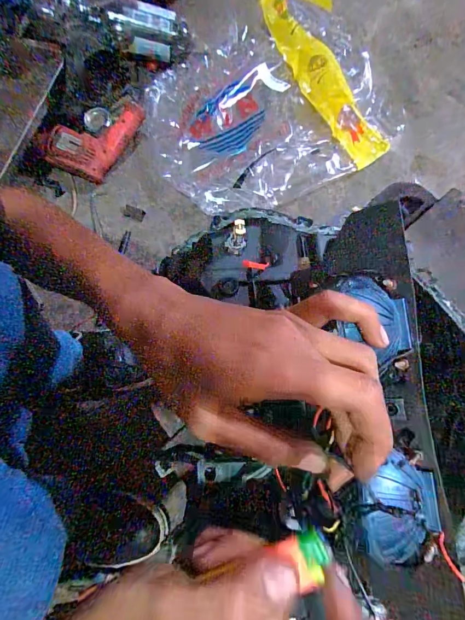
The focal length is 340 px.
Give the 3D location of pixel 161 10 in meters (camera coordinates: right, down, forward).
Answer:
(-0.142, -0.597, 0.676)

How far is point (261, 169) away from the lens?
0.668 metres

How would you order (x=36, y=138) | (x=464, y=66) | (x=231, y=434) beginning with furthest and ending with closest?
(x=464, y=66)
(x=36, y=138)
(x=231, y=434)

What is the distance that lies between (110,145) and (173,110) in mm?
161

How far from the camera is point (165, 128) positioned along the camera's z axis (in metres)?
0.706

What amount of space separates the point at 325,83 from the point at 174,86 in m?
0.321

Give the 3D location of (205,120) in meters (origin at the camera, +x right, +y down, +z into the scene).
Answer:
(-0.057, -0.401, 0.717)

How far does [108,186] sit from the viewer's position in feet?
2.362

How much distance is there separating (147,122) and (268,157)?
264 mm

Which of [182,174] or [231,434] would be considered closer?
[231,434]

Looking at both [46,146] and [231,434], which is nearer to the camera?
[231,434]

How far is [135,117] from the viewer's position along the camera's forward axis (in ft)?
2.328

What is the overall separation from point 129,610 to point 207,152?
71.0 cm

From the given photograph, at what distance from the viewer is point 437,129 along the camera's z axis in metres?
0.669

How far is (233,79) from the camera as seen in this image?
71.1 cm

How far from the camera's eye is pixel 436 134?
2.195 feet

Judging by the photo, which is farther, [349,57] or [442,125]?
[349,57]

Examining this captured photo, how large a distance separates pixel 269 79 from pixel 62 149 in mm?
456

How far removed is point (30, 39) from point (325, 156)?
64.4 cm

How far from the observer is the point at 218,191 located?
0.670 m

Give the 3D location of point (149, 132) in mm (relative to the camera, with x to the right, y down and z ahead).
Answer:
(-172, -367, 702)

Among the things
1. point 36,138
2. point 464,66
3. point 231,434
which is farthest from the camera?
point 464,66

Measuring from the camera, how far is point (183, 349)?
181 mm
